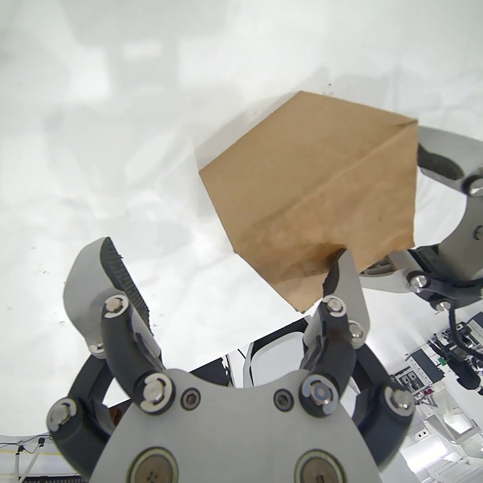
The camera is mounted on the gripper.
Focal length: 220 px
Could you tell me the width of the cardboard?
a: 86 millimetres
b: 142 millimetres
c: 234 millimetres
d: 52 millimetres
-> a: 86 millimetres
